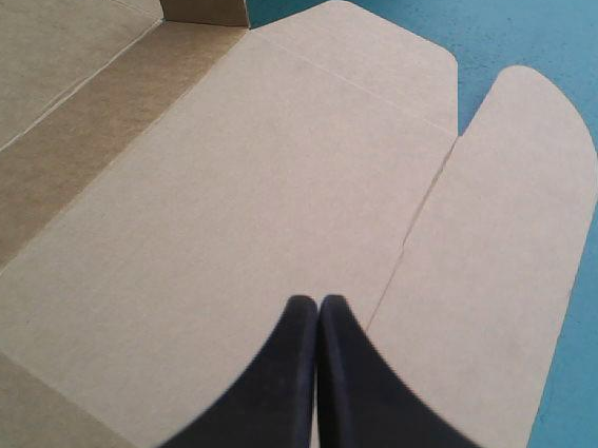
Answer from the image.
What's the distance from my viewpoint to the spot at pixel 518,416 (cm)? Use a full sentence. Relative to the camera, the spot at pixel 518,416 sits at a depth of 27.6 centimeters.
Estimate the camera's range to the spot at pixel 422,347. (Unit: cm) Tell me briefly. The depth of the spot at pixel 422,347 is 29.4 centimeters.
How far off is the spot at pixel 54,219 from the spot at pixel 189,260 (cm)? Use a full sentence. The actual distance between the spot at pixel 189,260 and the spot at pixel 54,219 is close to 9.1 centimeters.
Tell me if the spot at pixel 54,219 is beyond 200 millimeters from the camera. Yes.
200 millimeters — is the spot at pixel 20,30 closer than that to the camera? No.
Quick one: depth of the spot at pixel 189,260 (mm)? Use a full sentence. From where the picture was taken, the spot at pixel 189,260 is about 316 millimeters away.
